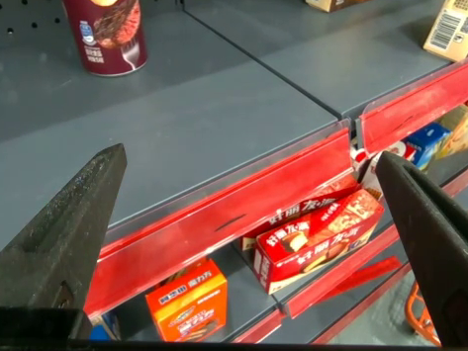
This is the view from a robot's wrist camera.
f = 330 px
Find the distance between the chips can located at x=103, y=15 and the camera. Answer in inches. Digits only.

10

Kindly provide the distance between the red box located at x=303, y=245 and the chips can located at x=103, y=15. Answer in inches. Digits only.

17

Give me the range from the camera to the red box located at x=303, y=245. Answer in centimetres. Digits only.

53

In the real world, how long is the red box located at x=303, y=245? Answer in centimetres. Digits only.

25

